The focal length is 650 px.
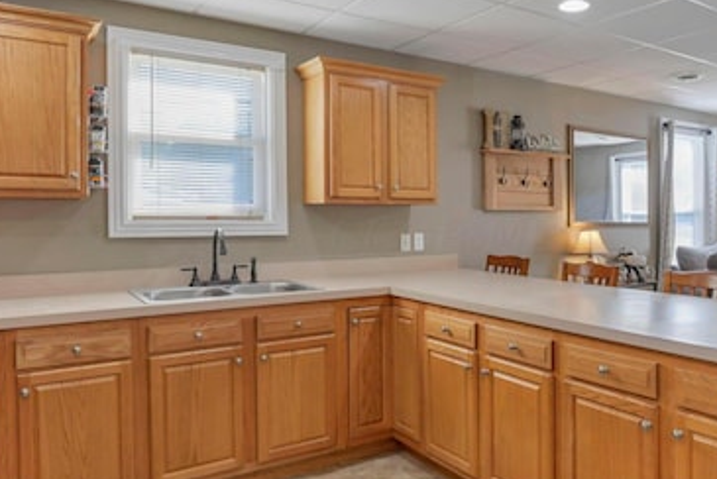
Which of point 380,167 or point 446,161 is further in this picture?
point 446,161

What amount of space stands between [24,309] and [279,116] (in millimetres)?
1720

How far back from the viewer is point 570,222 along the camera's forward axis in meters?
5.31

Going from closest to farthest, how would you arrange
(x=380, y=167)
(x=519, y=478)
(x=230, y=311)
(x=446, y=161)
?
(x=519, y=478) → (x=230, y=311) → (x=380, y=167) → (x=446, y=161)

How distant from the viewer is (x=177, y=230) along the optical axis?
370cm

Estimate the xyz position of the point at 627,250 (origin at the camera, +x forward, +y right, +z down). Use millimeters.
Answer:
(5621, 2458, 99)

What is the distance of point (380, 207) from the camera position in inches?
169

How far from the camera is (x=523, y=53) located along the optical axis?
14.1 ft

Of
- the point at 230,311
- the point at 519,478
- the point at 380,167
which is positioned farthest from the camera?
the point at 380,167

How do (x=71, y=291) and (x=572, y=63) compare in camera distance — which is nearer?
(x=71, y=291)

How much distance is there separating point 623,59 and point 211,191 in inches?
115

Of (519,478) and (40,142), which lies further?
(40,142)

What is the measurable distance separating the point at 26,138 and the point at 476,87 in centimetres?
293

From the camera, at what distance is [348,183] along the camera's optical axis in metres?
3.84

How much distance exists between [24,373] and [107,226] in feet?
3.29

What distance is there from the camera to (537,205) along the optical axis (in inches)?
198

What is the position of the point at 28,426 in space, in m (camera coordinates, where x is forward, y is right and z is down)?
(2.75, -1.25, 0.73)

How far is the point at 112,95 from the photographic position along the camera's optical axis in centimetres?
353

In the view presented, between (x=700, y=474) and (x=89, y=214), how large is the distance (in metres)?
3.02

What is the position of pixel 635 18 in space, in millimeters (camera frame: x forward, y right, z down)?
(3483, 1574, -1259)

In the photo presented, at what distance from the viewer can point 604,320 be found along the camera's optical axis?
2.19 m

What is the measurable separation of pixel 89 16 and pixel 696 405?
10.8 ft

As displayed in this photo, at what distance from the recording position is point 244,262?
3.88 m
